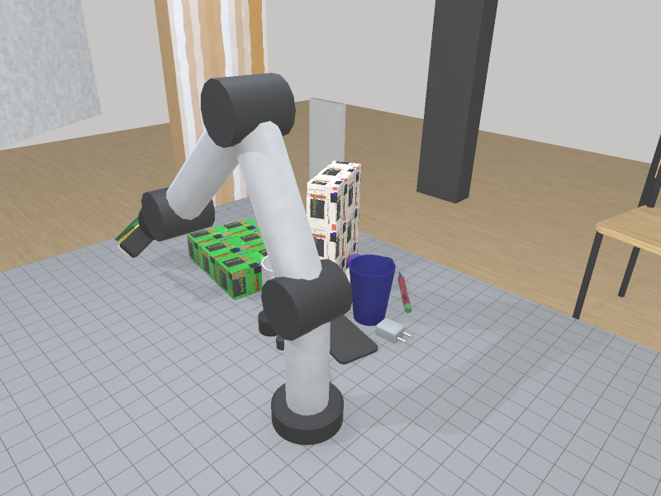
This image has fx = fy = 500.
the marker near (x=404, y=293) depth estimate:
96.5 cm
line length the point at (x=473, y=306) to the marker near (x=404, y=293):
13.4 cm
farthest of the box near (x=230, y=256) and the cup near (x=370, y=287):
the box
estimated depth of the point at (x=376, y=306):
86.7 cm
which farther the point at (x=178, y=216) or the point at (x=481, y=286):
the point at (x=481, y=286)
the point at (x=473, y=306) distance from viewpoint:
95.4 cm
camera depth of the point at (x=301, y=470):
61.5 cm
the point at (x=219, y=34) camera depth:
196.2 cm
